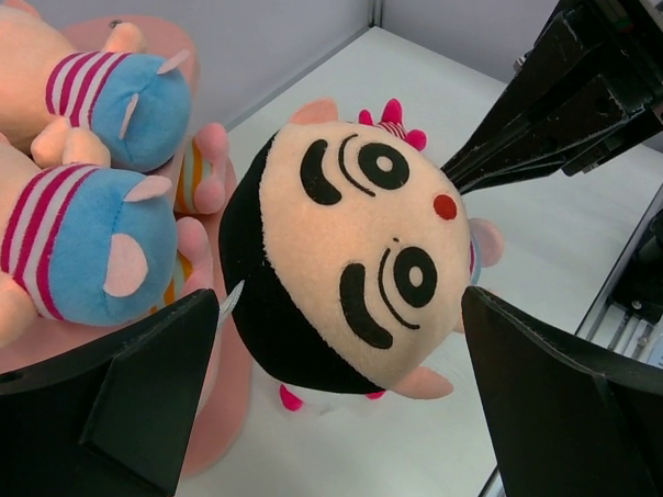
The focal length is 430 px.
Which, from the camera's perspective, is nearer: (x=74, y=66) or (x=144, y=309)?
(x=144, y=309)

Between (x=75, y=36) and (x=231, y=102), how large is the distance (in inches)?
17.55

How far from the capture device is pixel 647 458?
0.196 feet

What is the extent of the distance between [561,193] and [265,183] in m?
0.735

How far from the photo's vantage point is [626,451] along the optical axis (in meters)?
0.063

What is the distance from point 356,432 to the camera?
55.1 cm

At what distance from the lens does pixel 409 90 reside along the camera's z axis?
2.969ft

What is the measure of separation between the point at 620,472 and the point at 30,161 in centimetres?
29.3

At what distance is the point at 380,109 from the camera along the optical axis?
2.879 feet

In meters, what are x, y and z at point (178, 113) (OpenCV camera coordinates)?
(-0.108, -0.095, 0.301)

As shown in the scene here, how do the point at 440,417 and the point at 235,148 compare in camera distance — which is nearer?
the point at 440,417

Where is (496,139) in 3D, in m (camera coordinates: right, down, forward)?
(0.086, -0.056, 0.220)

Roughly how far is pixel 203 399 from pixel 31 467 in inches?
13.88

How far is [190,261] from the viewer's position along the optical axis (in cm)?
40.0

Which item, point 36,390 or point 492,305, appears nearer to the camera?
point 36,390

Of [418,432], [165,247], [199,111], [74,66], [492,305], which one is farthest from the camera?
[199,111]

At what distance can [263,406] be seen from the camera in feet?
1.877

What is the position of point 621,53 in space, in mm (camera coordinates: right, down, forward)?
(115, -77, 166)

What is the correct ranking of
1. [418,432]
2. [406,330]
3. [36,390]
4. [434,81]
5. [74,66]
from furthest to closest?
[434,81] > [418,432] > [74,66] > [406,330] > [36,390]

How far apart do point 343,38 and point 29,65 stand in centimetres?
86.1

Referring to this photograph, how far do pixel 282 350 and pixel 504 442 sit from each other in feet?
0.266

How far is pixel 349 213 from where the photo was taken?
0.147 metres

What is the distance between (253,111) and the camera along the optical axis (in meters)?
0.886
